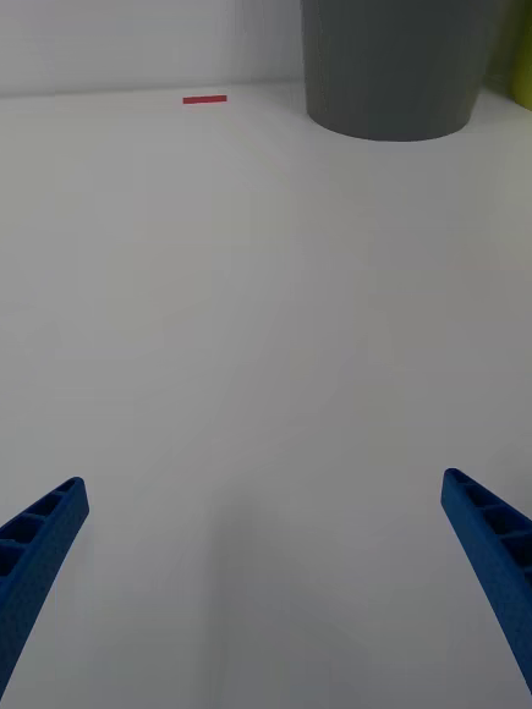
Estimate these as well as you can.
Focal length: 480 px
Q1. Quick one: point column 78, row 429 or the gray bin at column 399, row 43, which is farther out from the camera?
(a) the gray bin at column 399, row 43
(b) point column 78, row 429
A1. a

Q2. Along the viewing direction, how far away is point column 332, row 186?
(a) 357 mm
(b) 625 mm
A2. a

Q3. Find the distance between point column 226, row 133 and the camera.
(a) 428 mm
(b) 269 mm
A3. a

Q4. depth from camera for point column 439, row 87
(a) 187 mm
(b) 775 mm
(c) 381 mm
(d) 92 mm
A4. c

